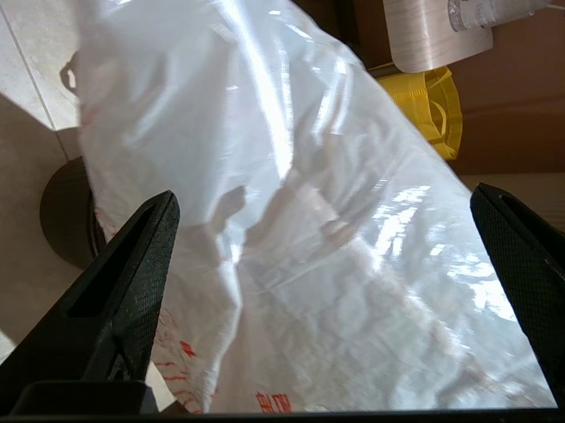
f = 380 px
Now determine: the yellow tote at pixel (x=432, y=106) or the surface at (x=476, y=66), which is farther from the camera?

The surface at (x=476, y=66) is further away.

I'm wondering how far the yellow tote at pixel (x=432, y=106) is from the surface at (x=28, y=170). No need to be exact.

71 centimetres

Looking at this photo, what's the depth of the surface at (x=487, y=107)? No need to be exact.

94 centimetres from the camera.

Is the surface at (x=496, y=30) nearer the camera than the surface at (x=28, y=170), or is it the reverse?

Closer: the surface at (x=28, y=170)

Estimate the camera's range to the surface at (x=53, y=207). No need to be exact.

About 55 centimetres.

